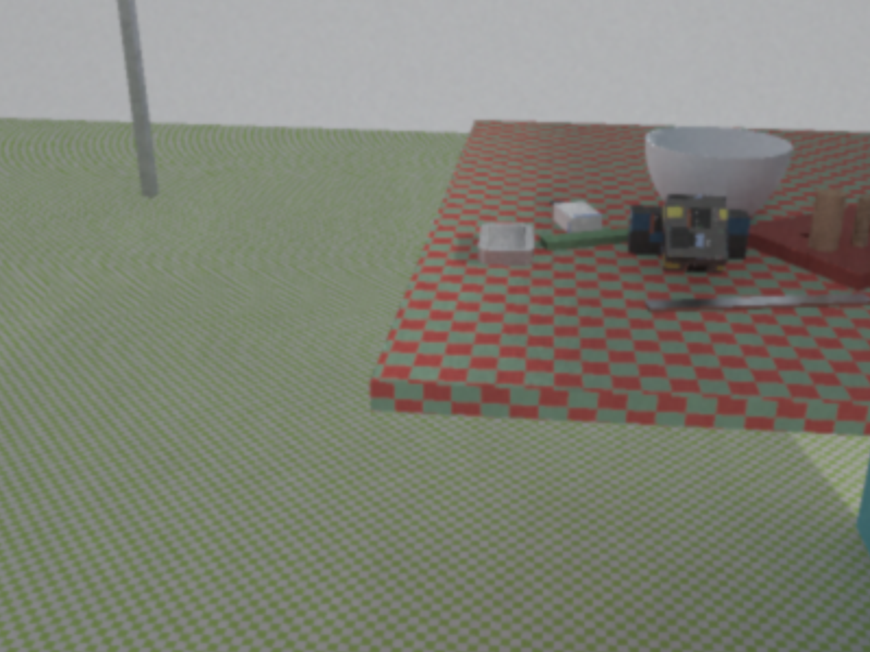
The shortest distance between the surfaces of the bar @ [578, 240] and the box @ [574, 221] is 1.9 cm.
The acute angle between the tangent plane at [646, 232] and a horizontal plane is 90 degrees.
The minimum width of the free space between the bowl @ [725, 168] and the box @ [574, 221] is 8.7 cm.
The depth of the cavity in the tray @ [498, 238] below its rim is 0.8 cm.
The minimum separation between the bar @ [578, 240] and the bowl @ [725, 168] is 7.1 cm.
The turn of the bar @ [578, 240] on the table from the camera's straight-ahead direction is 75 degrees.
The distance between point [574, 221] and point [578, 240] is 4.7 cm.
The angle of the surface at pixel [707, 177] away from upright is 14 degrees.
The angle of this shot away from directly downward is 65 degrees.
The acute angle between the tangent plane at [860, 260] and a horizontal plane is 1 degree.
